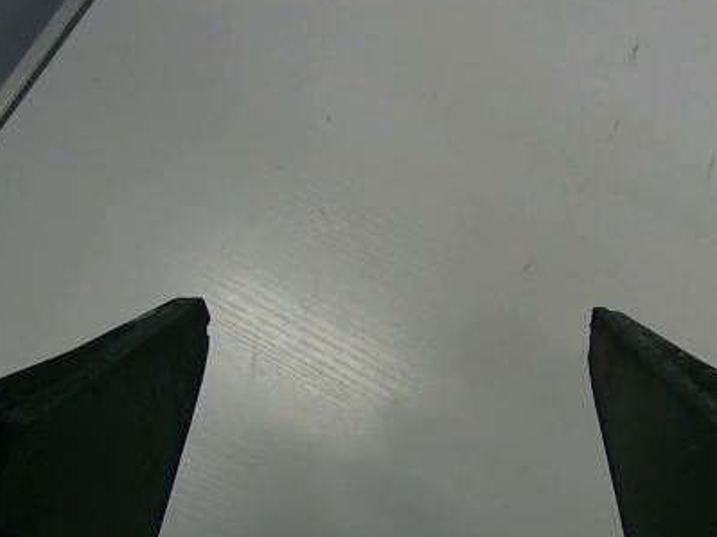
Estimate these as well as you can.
From the camera's viewpoint, the farther of the point at (177, 394) and the point at (290, 413) is the point at (290, 413).
From the viewpoint of this photo, the point at (9, 103) is 40.1 cm away.
The point at (394, 394) appears at a camera distance of 37.1 cm.
Looking through the camera, the point at (385, 293) is about 38.2 cm away.
